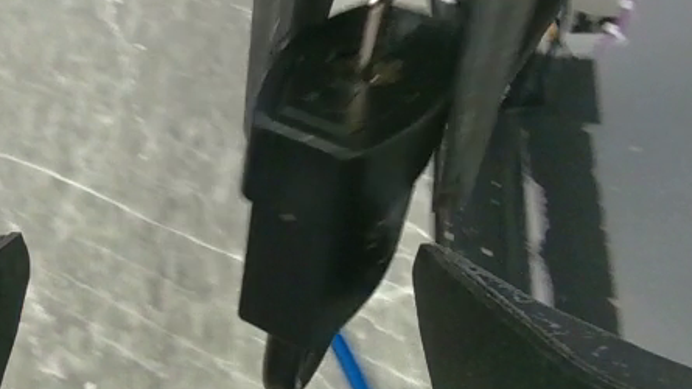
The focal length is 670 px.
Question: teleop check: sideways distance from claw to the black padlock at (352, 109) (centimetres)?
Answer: Best guess: 2.2 centimetres right.

